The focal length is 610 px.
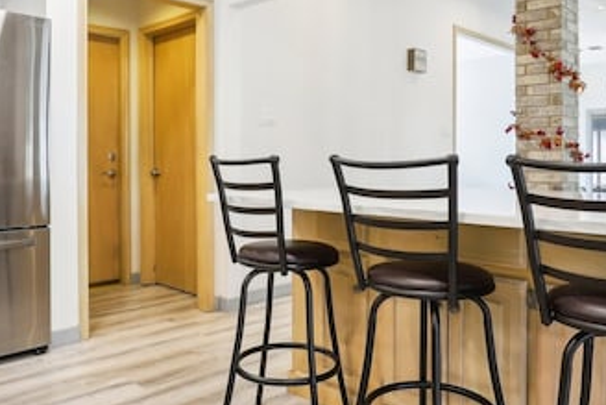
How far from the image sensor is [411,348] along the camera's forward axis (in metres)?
2.40

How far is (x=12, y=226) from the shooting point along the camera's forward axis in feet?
10.6

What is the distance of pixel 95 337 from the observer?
371 cm

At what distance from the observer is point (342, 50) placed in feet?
16.6

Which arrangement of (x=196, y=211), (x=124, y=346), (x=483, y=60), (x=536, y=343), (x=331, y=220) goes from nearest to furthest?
(x=536, y=343), (x=331, y=220), (x=124, y=346), (x=196, y=211), (x=483, y=60)

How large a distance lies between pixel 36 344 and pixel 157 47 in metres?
2.61

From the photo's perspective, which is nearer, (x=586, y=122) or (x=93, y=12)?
(x=93, y=12)

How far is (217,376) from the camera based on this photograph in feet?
10.2

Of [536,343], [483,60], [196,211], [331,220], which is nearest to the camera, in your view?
[536,343]

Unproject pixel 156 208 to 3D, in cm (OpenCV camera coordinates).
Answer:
(-124, 4, 509)

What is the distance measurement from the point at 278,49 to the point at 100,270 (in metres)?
2.32

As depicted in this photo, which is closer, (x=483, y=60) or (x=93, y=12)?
(x=93, y=12)

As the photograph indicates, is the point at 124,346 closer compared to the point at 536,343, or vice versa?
the point at 536,343

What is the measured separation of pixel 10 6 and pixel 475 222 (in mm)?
3383

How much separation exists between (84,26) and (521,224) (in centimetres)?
291

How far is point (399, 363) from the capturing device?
2435 millimetres

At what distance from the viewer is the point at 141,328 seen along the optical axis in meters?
3.91

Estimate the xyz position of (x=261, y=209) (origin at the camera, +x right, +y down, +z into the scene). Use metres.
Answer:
(-0.15, 0.02, 2.18)

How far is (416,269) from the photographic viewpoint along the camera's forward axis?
1967 mm

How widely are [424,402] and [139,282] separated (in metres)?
3.47

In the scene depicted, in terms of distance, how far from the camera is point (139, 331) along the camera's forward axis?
383 centimetres

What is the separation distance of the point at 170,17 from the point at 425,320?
3.37 meters

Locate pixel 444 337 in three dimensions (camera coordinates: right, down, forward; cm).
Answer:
(51, 49, 227)
